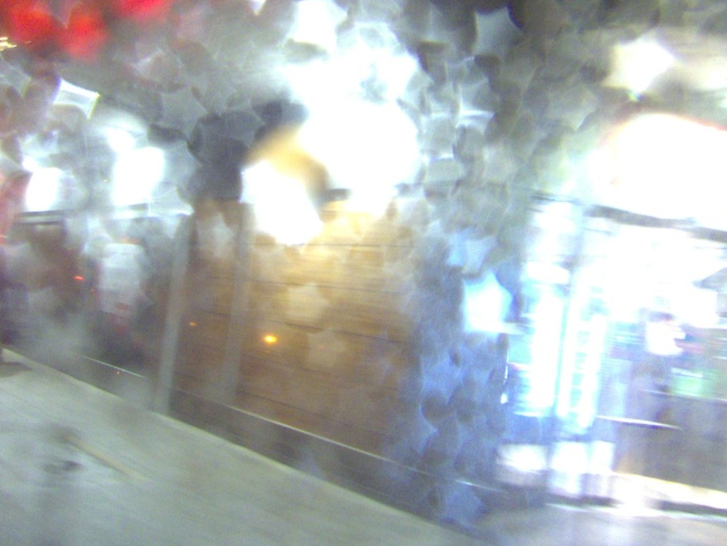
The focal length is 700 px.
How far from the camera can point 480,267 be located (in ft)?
17.3

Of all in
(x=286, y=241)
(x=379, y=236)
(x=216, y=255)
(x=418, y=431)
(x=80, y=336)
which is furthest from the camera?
(x=80, y=336)

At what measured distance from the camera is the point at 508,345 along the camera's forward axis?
5327 millimetres

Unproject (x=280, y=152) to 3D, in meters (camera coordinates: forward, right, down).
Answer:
(7.07, -0.84, -1.15)

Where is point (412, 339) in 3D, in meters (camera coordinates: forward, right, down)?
(5.54, 0.38, 0.50)

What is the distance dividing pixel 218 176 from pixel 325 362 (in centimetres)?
279

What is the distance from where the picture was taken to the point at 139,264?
9033 millimetres

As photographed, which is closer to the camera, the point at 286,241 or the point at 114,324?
the point at 286,241

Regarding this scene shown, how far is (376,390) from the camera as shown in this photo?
226 inches

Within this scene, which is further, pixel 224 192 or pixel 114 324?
pixel 114 324

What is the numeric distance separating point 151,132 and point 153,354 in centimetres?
293

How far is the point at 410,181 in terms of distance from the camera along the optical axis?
5741mm

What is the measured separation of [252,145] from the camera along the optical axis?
24.4 feet

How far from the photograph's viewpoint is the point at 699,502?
6086 millimetres

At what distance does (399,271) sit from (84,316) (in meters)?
6.26

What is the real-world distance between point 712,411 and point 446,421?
100 inches

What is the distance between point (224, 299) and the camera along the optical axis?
7.50 meters

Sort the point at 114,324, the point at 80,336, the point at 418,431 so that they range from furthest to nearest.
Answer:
the point at 80,336, the point at 114,324, the point at 418,431

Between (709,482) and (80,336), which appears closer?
(709,482)

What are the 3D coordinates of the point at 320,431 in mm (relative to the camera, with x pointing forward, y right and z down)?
(6115, -379, 1345)

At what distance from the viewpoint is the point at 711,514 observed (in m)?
6.09

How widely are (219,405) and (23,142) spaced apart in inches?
267

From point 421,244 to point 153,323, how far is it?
431cm
